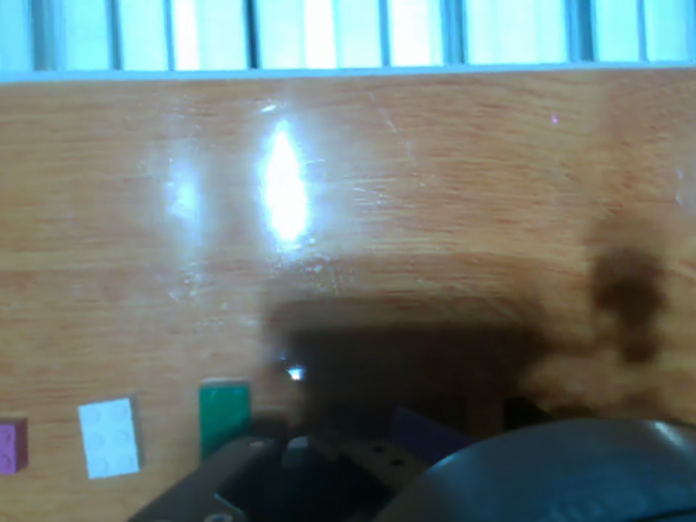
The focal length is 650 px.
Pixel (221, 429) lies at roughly 21 cm from the camera.
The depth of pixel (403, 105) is 23 cm.
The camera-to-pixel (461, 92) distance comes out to 23 cm.
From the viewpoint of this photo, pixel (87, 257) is 22 cm away.
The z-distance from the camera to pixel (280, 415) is 22 cm.
